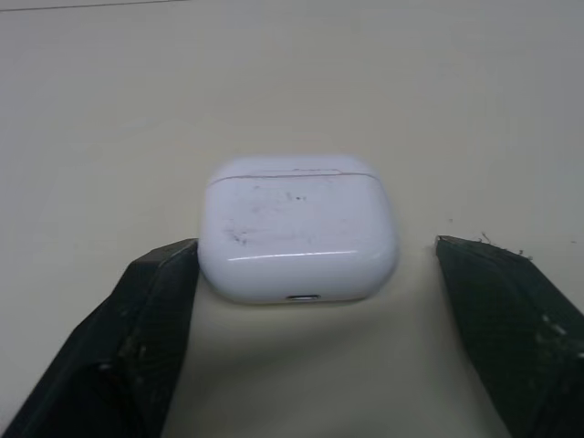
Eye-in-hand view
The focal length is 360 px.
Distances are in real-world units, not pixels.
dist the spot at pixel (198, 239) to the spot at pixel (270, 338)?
3.1 cm
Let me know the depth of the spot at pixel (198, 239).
9.1 cm
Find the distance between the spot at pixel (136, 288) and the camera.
6.6 cm
